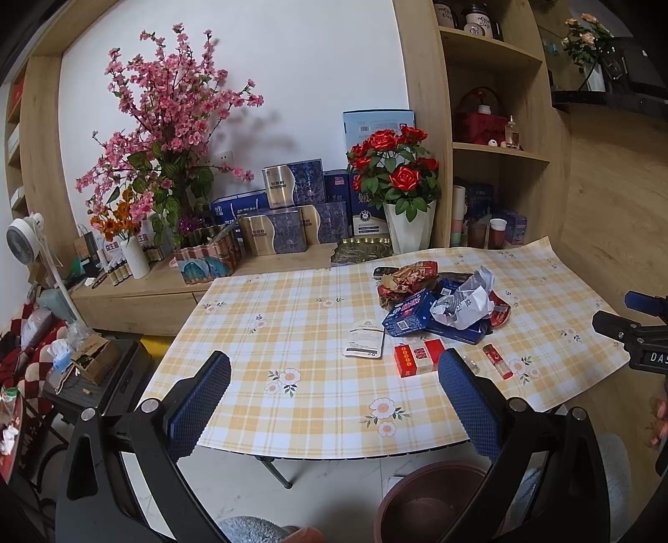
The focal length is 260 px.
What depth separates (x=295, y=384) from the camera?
16.48 inches

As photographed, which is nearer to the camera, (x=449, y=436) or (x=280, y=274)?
(x=449, y=436)

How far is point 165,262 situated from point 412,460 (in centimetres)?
134.9

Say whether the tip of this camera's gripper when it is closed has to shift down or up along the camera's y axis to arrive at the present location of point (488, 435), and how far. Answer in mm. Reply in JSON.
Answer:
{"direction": "down", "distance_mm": 17}

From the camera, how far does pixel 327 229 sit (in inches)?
38.45

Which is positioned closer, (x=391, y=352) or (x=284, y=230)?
(x=391, y=352)

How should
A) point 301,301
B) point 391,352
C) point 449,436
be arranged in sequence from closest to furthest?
point 449,436 < point 391,352 < point 301,301

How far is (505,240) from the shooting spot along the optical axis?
869 millimetres

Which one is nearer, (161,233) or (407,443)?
(407,443)

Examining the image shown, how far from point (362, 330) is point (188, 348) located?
1.300 ft

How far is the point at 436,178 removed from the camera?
720 mm

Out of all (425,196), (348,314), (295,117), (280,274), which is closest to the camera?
(348,314)

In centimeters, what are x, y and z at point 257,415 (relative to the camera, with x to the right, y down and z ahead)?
(-12.2, 22.5, 36.5)

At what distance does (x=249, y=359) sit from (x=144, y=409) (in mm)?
446

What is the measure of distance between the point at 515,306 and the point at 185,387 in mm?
663

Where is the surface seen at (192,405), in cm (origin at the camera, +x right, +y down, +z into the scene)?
(-4.9, 4.5, 7.3)

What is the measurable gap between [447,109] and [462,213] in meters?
0.34

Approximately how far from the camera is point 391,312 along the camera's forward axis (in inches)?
20.01

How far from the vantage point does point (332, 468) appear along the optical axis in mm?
665

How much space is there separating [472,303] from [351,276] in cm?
37.2

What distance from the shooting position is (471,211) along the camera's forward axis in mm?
961

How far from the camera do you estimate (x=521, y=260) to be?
69.1 centimetres

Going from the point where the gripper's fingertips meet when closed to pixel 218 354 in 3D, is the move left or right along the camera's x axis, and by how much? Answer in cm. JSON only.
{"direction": "left", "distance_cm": 4.9}

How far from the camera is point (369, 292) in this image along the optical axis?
64.0cm

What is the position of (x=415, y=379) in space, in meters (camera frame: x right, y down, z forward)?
(0.142, 0.173, 0.398)

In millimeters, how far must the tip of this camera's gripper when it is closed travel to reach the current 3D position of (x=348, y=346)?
357

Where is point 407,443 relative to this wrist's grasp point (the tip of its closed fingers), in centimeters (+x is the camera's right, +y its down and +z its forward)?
(10.7, 20.1, 16.8)
